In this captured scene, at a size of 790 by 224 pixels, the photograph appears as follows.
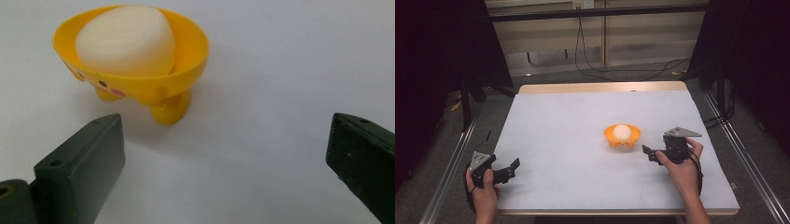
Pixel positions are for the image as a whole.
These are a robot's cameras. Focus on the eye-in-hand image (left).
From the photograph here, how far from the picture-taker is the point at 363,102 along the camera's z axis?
0.167 m

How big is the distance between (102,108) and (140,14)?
86mm

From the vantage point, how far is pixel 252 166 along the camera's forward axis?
0.493 feet

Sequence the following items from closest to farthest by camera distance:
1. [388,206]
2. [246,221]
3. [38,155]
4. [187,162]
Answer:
[388,206]
[246,221]
[187,162]
[38,155]

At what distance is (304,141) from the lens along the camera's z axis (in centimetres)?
15.6

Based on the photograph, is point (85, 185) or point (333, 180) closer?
point (85, 185)

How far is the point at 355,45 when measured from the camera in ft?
0.668

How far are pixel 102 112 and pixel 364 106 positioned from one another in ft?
0.672

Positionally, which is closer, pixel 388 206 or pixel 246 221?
pixel 388 206

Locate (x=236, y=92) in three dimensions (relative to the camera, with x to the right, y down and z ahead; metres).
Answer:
(0.032, -0.016, 0.190)

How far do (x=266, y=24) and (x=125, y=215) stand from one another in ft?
0.714

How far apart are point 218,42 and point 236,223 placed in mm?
167

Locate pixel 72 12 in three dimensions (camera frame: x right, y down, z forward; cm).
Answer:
(-16.9, -13.4, 31.3)

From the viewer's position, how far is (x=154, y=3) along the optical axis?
29.6cm

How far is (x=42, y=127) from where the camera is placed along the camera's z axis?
7.76 inches

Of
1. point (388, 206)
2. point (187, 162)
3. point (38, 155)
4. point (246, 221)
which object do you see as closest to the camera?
point (388, 206)

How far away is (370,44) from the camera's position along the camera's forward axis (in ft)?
0.661

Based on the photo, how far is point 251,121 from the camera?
0.562 feet

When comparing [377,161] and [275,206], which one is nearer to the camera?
[377,161]

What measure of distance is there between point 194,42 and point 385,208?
0.135 metres

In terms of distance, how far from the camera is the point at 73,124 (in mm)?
194

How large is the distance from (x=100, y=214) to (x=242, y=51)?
175 mm

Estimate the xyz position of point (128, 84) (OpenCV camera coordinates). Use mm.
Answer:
(-41, -16, 137)
